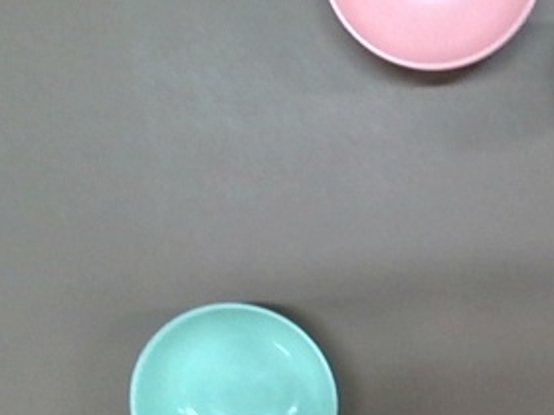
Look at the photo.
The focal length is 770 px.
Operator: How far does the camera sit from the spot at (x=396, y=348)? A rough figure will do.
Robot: Around 534mm.
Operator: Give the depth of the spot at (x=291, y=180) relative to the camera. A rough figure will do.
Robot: Around 537mm.
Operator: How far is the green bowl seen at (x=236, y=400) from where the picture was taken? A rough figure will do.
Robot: Around 541mm.
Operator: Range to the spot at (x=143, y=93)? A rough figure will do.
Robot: Around 544mm.
